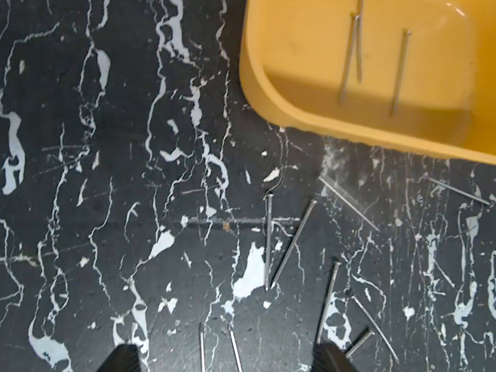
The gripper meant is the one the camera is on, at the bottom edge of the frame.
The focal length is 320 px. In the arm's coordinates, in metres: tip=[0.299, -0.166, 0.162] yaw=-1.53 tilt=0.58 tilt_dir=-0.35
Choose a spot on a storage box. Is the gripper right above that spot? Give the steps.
Storage box: at (403, 140)
Where the gripper would land: (180, 263)
Error right in the picture ≈ 0.138 m
Error up in the picture ≈ 0.080 m
Picture right, in the arm's axes = (cos(yaw), sin(yaw)) = (cos(-1.53), sin(-1.53)) = (0.041, -0.999)
Picture up, in the arm's axes = (-sin(yaw), cos(yaw)) = (0.999, 0.041)
Move = error right * picture right + error up * picture up = 0.138 * (0.041, -0.999) + 0.080 * (0.999, 0.041) = (0.086, -0.135) m
Target = tip + move = (0.299, -0.166) + (0.086, -0.135) = (0.385, -0.301) m
Length of the move = sqrt(0.086^2 + (-0.135)^2) = 0.160 m
Lined up (within 0.02 m)? 0.160 >= 0.02, so no
